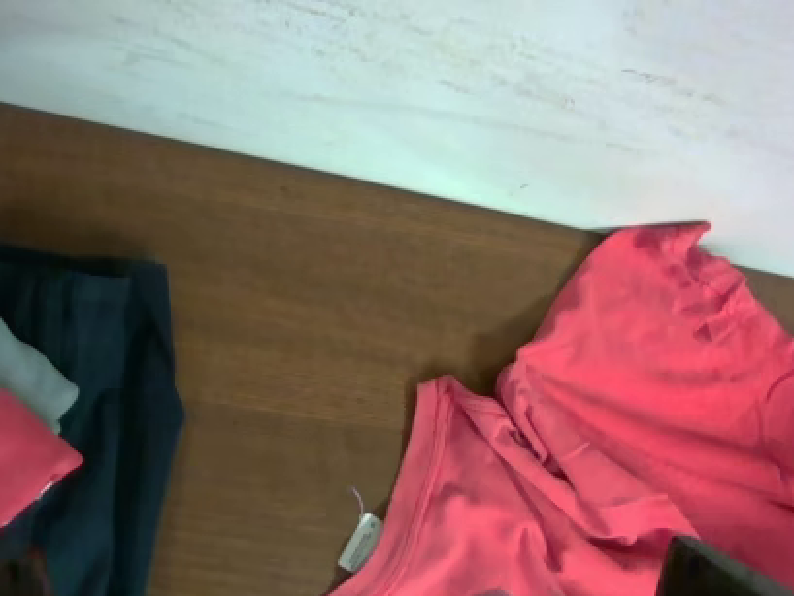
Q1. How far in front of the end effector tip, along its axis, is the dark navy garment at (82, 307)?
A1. approximately 194 mm

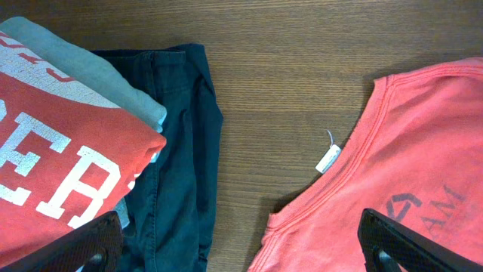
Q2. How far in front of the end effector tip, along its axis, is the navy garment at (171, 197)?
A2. approximately 112 mm

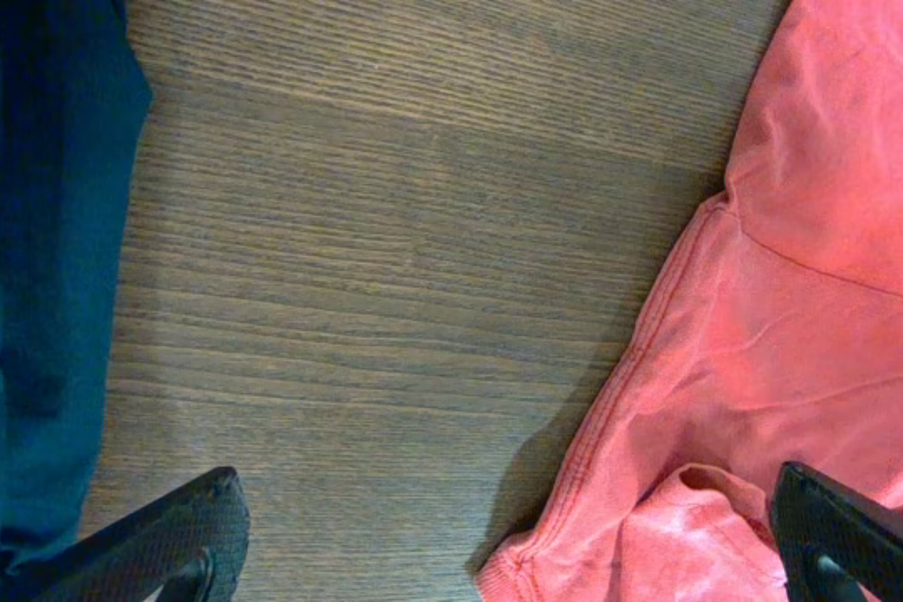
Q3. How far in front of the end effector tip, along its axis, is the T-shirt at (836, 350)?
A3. approximately 141 mm

